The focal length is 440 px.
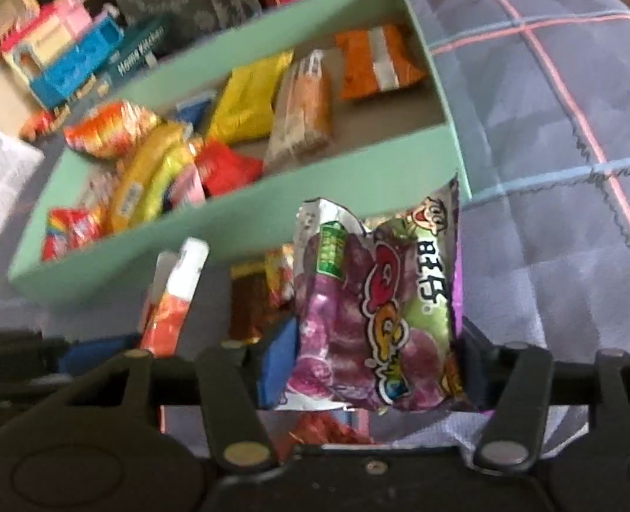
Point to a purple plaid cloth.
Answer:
(623,183)

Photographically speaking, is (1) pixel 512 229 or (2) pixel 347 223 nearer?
(2) pixel 347 223

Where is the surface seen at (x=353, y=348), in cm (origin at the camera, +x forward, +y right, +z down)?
(12.9, 1.1, 2.8)

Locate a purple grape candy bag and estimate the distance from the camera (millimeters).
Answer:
(375, 307), 132 millimeters

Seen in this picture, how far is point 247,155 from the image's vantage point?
35.1cm

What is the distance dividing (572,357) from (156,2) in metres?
1.335

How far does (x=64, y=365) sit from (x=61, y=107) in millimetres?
932

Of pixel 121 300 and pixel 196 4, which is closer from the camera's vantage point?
pixel 121 300

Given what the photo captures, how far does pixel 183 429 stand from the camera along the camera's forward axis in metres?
0.238

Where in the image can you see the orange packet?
(174, 302)

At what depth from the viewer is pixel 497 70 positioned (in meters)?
0.287

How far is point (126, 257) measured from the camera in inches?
11.37

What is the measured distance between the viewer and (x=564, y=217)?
205 millimetres

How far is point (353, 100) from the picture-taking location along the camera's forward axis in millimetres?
327

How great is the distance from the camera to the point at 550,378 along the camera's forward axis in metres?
0.073

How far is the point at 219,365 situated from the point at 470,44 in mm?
337

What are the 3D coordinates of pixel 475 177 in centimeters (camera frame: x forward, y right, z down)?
(24.4, 9.4, -4.6)

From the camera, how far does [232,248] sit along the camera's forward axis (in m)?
0.278

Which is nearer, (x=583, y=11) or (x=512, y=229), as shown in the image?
(x=512, y=229)

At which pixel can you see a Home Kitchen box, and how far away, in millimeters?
(139,51), 992 millimeters

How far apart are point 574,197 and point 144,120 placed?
43.5 cm
